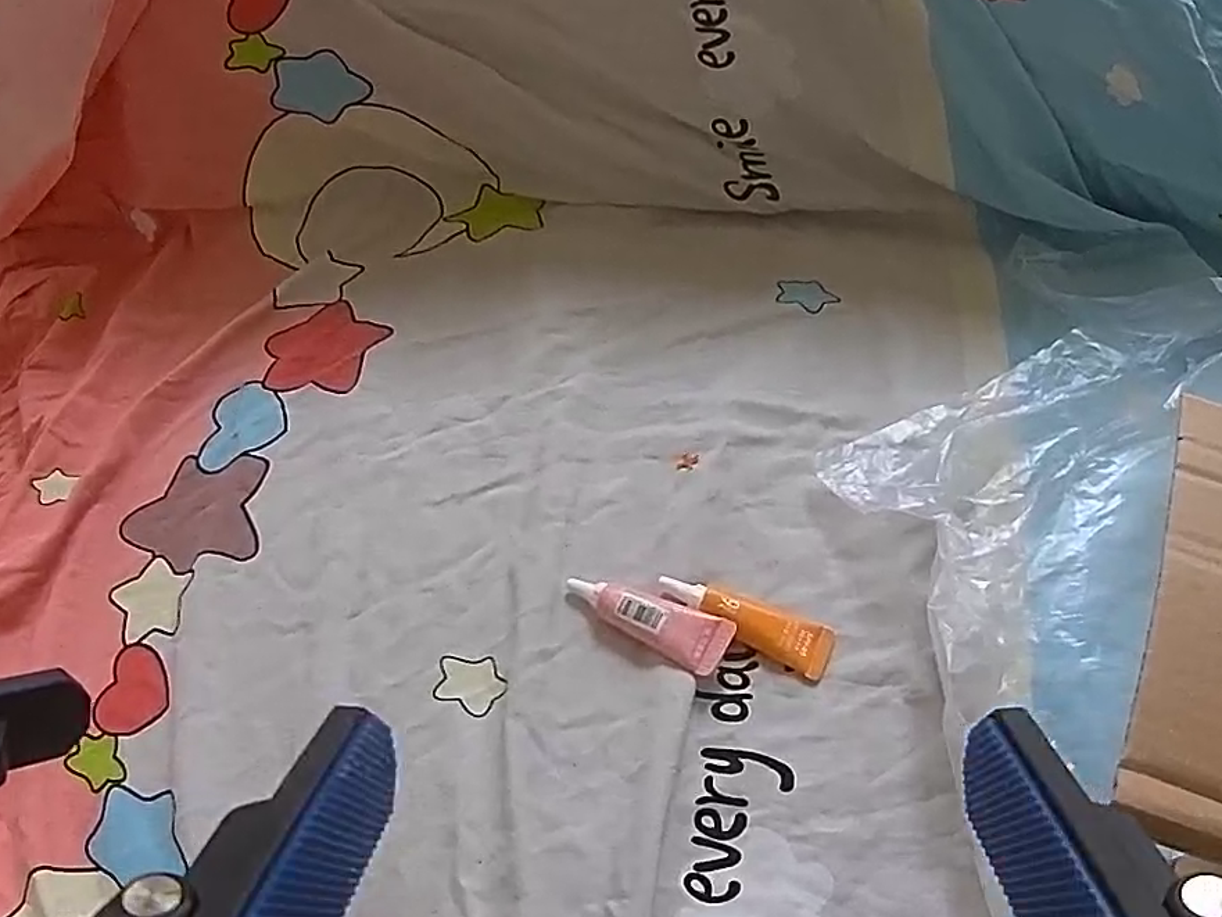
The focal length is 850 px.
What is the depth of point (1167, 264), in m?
0.45
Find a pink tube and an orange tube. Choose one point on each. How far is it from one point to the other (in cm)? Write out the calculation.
Pink tube: at (691, 638), depth ≈ 33.2 cm
Orange tube: at (777, 633), depth ≈ 33.8 cm
Offset across the image ≈ 3.5 cm
Depth offset = 33.8 − 33.2 = 0.6 cm
Distance = √(offset across the image² + depth offset²) = √(3.5² + 0.6²) = 3.6 cm
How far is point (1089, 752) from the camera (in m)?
0.30
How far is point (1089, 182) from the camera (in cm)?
44.9
